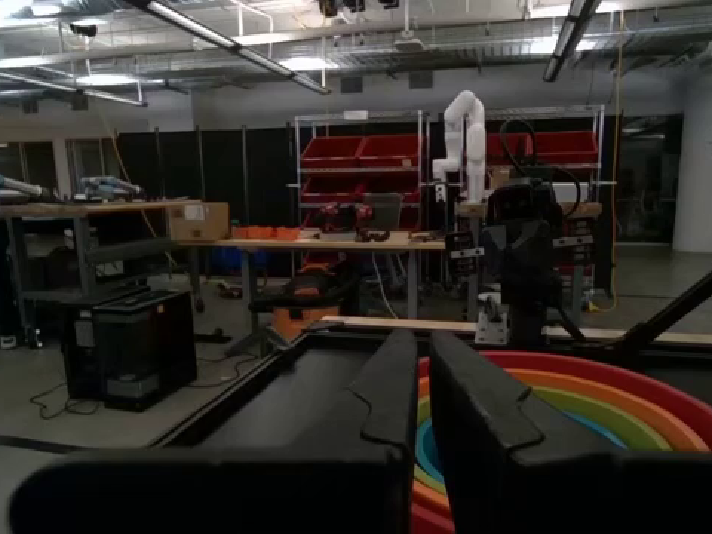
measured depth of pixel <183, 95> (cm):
534
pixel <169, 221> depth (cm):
318
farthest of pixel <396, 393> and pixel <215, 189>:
pixel <215, 189>
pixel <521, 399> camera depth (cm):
7
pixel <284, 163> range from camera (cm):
418
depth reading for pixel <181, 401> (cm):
280
